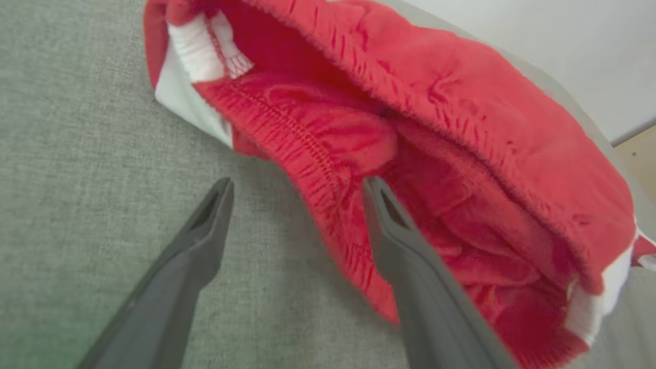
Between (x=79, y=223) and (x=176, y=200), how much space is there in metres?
0.031

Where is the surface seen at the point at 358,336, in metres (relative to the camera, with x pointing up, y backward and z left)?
(-0.061, -0.129, -0.012)

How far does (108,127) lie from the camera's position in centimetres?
10.6

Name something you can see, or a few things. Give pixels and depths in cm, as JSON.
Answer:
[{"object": "garment", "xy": [430, 126], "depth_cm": 11.4}]

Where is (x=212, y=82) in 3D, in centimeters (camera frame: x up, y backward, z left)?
(3.4, -9.9, 3.8)

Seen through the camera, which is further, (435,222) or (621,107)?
(621,107)

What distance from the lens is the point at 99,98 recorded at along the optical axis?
4.29 inches

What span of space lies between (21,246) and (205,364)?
65 mm

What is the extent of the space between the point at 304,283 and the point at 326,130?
0.197ft

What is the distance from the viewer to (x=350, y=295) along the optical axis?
0.134m

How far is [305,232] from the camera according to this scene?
133mm

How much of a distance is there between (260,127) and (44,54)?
9.0cm

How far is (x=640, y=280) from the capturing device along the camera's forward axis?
309mm

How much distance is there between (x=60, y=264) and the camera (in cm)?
8.3

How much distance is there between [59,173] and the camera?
92 mm

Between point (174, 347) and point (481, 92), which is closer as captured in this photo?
point (174, 347)

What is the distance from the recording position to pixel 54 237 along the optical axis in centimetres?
8.5

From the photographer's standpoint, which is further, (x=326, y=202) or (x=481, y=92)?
(x=481, y=92)
